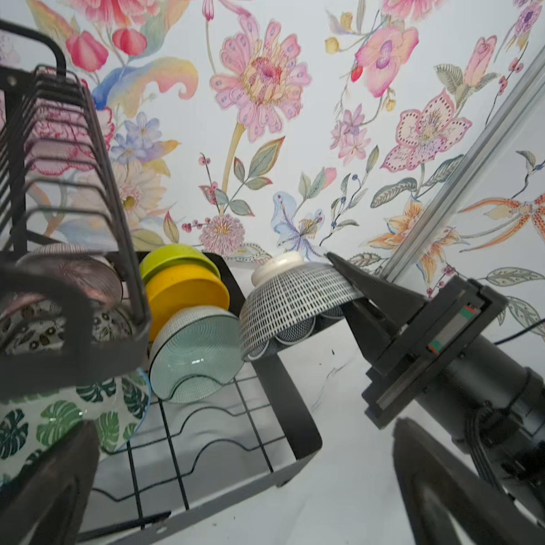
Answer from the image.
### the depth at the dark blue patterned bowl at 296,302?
The dark blue patterned bowl at 296,302 lies at roughly 8.2 inches from the camera.

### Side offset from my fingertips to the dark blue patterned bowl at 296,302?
Lining my fingers up with the dark blue patterned bowl at 296,302 takes a sideways move of 1.4 inches right.

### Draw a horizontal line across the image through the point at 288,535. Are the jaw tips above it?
Yes.

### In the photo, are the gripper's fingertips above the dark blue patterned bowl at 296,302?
No.

